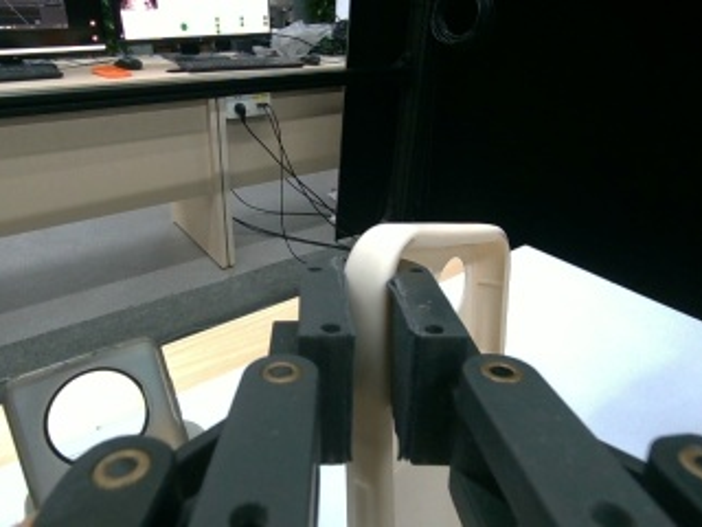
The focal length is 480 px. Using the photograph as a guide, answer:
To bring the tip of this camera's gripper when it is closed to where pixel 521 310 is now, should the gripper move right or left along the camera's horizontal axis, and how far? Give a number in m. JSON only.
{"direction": "right", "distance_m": 0.194}

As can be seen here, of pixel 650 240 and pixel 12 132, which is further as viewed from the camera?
pixel 12 132

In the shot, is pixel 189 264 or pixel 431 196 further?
pixel 189 264

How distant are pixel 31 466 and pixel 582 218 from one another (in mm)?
1220

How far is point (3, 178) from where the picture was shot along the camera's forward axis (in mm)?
1309

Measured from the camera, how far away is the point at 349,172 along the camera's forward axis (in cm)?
162.3

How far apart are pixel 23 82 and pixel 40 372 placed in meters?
1.392

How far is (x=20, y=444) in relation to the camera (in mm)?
223

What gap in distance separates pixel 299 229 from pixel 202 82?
45.83 inches

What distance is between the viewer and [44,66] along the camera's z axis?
4.804 feet

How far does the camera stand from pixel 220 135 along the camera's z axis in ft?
5.325

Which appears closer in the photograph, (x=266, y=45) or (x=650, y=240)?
(x=650, y=240)

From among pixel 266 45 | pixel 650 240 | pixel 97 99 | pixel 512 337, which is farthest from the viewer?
pixel 266 45

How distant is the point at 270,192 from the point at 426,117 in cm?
117.7

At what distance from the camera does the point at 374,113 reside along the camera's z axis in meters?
1.505

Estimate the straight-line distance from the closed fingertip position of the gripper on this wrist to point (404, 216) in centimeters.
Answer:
152.7

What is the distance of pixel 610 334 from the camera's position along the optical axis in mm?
533

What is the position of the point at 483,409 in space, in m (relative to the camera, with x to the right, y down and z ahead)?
(0.017, 0.019, 0.063)

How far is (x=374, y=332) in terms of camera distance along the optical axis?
96mm

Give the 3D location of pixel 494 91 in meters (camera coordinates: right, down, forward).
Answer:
(0.380, -0.458, 1.287)

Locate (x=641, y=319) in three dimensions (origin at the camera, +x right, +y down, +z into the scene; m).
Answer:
(0.330, 0.064, 0.560)

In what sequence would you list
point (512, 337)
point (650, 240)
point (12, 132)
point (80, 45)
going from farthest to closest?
point (80, 45) > point (12, 132) > point (650, 240) > point (512, 337)

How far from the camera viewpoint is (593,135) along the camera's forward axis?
1119 millimetres

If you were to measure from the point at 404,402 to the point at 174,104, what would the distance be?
1.630 metres

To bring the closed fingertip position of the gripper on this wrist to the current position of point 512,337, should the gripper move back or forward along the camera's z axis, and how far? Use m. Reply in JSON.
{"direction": "forward", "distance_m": 0.406}

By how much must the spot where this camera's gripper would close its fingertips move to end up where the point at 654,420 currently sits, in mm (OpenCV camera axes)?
(262, 130, 315)

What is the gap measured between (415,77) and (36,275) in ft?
5.194
